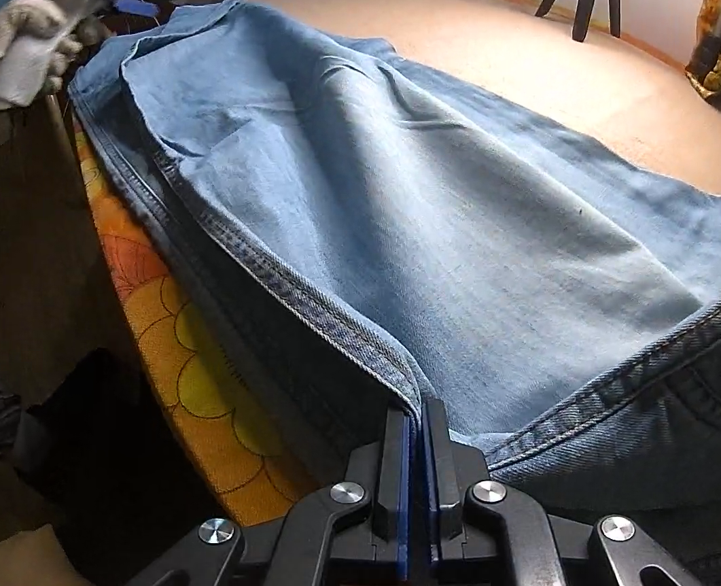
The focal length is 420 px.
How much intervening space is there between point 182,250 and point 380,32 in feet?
1.042

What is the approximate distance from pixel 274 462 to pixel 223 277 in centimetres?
7.6

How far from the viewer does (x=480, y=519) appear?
6.8 cm

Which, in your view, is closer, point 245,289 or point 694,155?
point 245,289

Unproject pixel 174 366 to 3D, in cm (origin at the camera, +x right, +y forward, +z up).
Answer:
(-7.5, 15.3, -2.9)

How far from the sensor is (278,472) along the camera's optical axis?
127 millimetres

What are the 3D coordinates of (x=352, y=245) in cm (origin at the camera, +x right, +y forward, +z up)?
(-0.3, 16.7, 1.9)

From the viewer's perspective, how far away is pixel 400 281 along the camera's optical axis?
0.489 feet

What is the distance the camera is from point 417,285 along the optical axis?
0.148 m

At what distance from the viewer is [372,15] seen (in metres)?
0.399

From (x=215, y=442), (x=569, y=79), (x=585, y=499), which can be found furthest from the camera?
(x=569, y=79)

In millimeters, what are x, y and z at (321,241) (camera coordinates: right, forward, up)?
(-16, 172, 21)

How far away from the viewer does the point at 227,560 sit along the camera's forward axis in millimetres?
60

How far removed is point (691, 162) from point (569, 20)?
0.296m

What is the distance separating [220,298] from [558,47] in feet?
1.301

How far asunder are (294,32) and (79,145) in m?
0.198

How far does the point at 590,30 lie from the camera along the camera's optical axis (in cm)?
37.2

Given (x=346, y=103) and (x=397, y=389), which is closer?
(x=397, y=389)

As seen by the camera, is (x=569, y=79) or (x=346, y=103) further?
(x=569, y=79)

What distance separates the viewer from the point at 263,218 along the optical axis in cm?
17.7

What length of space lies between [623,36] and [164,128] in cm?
52.4

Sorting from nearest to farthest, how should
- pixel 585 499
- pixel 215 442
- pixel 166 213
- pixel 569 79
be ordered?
pixel 585 499
pixel 215 442
pixel 166 213
pixel 569 79

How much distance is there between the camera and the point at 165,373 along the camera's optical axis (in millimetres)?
152
